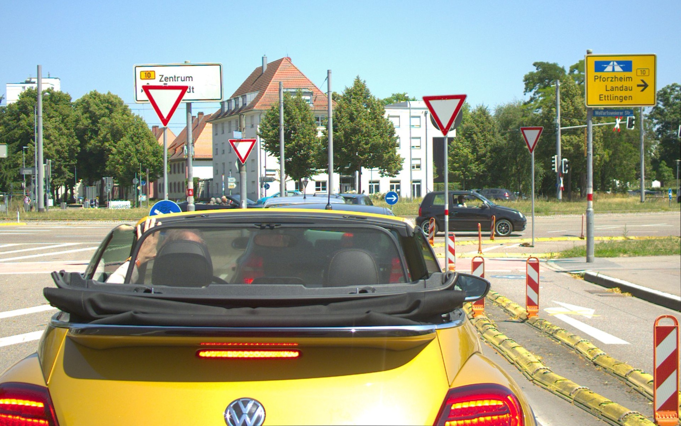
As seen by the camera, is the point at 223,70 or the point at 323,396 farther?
the point at 223,70

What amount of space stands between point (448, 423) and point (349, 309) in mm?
522

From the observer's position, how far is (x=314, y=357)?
339 cm

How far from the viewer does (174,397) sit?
133 inches

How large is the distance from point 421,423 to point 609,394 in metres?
6.46

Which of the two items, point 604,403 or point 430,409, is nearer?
point 430,409

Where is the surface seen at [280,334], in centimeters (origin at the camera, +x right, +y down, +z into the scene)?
(-17, 37, 365)

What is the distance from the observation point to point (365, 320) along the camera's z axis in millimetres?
3738

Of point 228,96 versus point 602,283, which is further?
point 228,96

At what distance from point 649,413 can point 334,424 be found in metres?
5.65

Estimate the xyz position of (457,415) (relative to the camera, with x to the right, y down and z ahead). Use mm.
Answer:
(346, 597, 3536)

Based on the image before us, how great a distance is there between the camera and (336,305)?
150 inches

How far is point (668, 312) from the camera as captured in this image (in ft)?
52.3

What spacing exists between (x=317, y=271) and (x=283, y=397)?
127 cm

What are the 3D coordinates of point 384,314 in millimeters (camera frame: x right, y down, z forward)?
(143, 323, 3734)

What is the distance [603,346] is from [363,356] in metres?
9.39

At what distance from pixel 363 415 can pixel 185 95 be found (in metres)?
18.4

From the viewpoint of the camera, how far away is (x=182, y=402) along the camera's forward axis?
3351 millimetres

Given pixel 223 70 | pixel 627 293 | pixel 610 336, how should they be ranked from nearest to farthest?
pixel 610 336 → pixel 627 293 → pixel 223 70

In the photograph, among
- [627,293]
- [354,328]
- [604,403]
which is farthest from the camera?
[627,293]

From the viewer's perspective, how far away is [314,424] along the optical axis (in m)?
3.32

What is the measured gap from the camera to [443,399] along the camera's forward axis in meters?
3.44

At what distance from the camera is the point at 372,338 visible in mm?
3659
